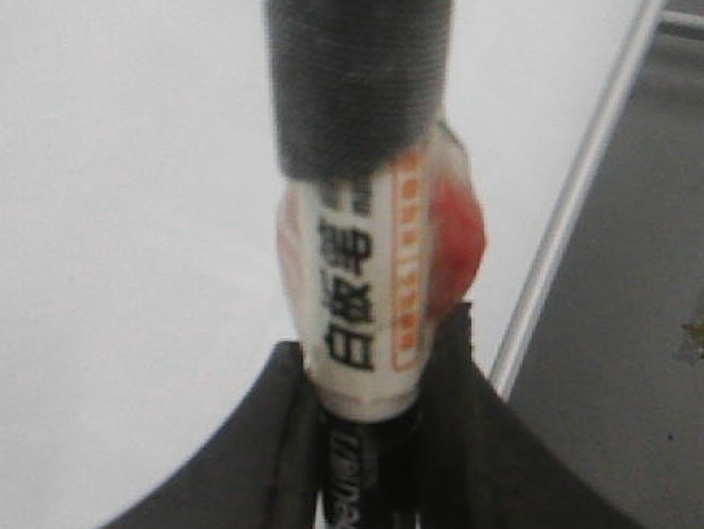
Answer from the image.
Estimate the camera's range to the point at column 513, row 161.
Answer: Around 38.2 cm
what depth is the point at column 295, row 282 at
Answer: Around 10.1 cm
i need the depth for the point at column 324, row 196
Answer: Around 8.7 cm
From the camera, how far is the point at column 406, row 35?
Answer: Around 6.9 cm
